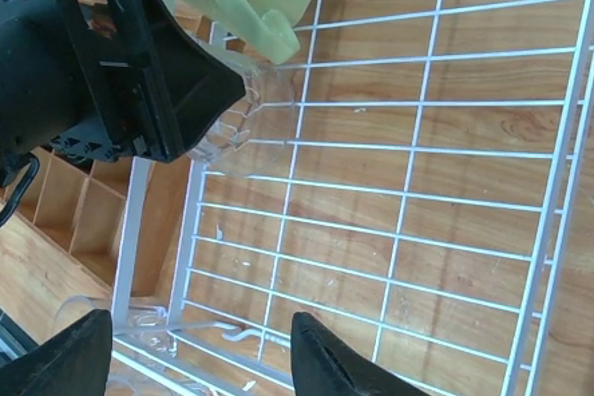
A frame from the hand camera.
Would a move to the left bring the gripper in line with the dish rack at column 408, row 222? no
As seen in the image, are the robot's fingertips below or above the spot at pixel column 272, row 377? above
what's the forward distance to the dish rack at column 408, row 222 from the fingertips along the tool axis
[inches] 6.4
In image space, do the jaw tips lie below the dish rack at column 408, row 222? yes
